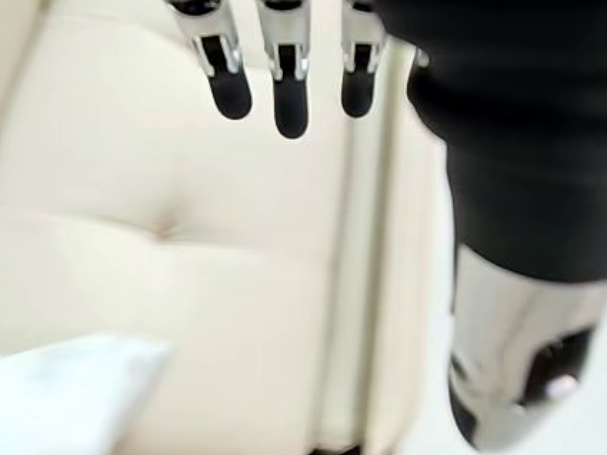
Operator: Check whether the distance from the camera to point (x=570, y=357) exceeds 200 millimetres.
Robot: no
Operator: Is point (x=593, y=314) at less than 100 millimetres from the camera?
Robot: yes
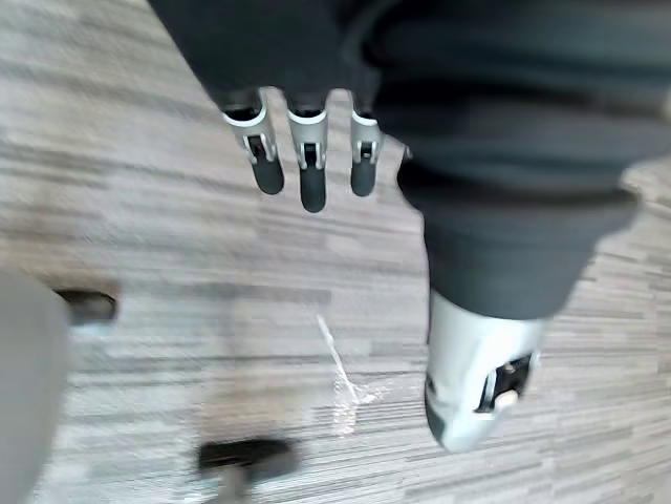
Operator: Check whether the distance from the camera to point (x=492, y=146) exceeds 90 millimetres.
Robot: no
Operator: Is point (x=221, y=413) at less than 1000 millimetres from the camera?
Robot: yes
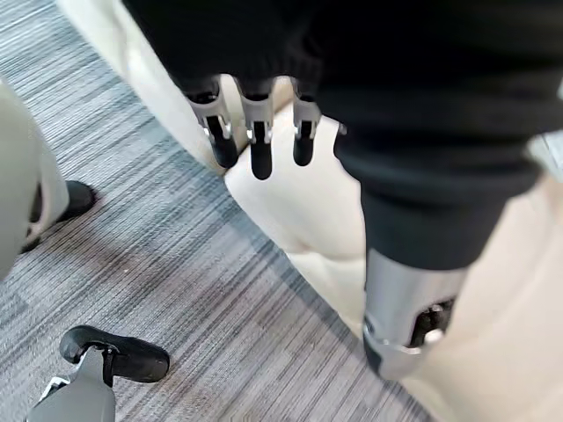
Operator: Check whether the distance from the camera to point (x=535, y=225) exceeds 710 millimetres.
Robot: no
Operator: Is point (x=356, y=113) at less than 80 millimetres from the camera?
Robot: yes
